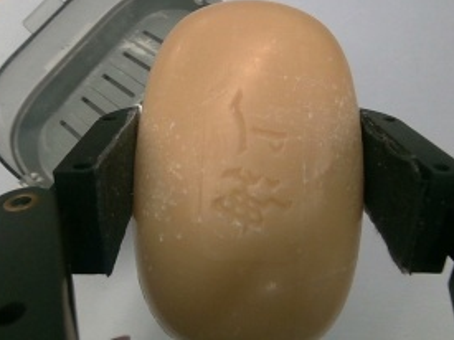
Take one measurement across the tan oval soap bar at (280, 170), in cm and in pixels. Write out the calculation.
True size ≈ 5.9 cm
Opposite edges: (136, 170), (362, 170)
Apparent size = 362 - 136 = 226 px
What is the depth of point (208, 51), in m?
0.093
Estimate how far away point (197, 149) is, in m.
0.085
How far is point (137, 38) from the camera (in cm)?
19.8
